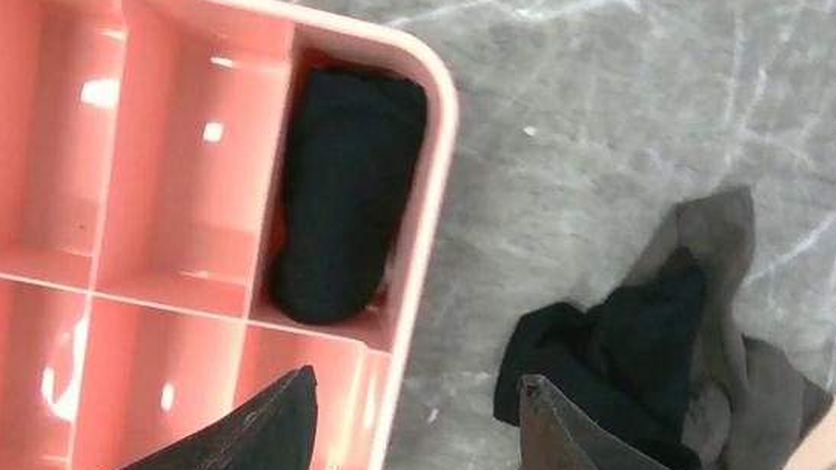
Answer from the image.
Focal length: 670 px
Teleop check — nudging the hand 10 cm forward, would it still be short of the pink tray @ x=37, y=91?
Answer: yes
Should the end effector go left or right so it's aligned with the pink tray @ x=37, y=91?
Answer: left
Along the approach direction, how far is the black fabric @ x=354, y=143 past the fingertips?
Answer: about 0.135 m
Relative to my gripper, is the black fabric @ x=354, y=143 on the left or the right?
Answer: left
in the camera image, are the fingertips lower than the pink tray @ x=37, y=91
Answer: yes
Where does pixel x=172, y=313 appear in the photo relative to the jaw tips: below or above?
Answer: above
